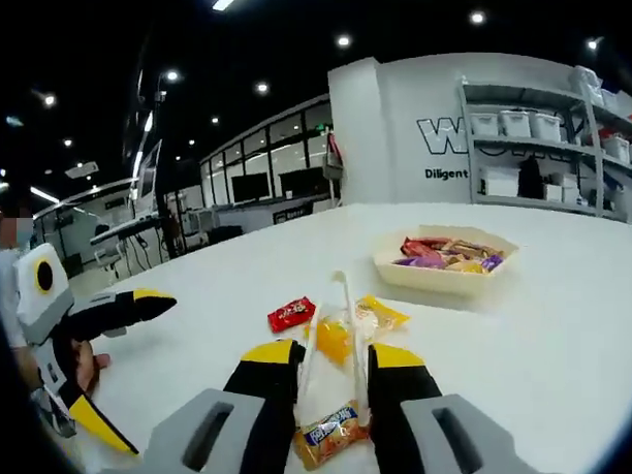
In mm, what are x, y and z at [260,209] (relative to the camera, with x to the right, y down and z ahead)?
(-587, -297, 2254)

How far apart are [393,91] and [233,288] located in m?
2.963

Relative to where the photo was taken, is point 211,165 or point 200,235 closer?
point 200,235

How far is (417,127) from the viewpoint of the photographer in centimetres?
219.8

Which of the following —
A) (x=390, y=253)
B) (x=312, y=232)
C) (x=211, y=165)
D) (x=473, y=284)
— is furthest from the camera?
(x=211, y=165)

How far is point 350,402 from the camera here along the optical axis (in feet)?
0.315

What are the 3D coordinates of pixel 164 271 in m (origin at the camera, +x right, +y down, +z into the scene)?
(-0.345, 0.073, 0.405)

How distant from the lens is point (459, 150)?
197.3cm

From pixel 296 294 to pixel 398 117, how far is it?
279.2 cm

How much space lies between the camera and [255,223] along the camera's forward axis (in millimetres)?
2361

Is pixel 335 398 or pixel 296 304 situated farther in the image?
pixel 296 304

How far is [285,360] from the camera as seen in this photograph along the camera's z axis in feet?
0.254

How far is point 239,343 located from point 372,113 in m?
2.732

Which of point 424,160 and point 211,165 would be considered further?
point 211,165

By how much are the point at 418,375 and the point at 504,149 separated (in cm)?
273.8

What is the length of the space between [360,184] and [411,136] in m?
0.893

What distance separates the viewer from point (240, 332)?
0.602ft

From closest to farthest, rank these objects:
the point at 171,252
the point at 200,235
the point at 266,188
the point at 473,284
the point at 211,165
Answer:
the point at 473,284 < the point at 171,252 < the point at 266,188 < the point at 200,235 < the point at 211,165

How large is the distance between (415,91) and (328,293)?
113.75 inches

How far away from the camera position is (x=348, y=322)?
0.158m

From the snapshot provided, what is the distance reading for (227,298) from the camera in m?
0.253

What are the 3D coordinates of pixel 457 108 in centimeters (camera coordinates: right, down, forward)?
(162.4, -153.5, 182.4)

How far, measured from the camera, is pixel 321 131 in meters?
3.513
